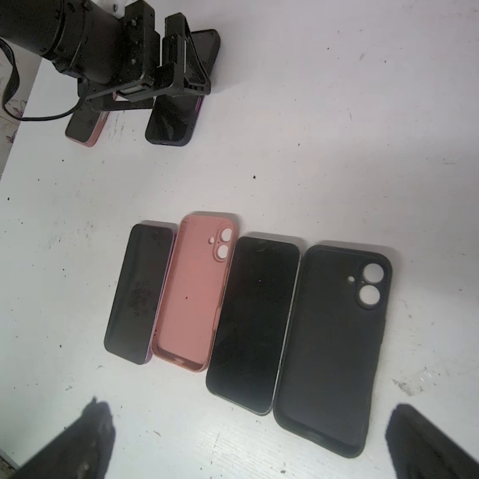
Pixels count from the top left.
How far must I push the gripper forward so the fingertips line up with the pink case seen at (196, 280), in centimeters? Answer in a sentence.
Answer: The along-axis distance from the fingertips to the pink case seen at (196, 280) works out to 20.9 centimeters.
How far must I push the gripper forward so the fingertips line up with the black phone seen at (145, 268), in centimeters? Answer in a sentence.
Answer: The along-axis distance from the fingertips to the black phone seen at (145, 268) works out to 23.6 centimeters.
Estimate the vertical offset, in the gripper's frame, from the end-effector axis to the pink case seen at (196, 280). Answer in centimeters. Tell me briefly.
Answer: It's 7.9 centimeters down.
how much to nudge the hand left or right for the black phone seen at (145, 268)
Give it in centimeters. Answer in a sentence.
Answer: The lateral offset of the black phone seen at (145, 268) from the gripper fingertips is 11.9 centimeters to the left.
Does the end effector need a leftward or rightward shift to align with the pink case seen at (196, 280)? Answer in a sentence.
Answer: In the photo, the pink case seen at (196, 280) is found to the left of the gripper.
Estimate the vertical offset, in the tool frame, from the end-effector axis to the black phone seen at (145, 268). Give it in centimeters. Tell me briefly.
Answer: Move the gripper 8.0 centimeters down.
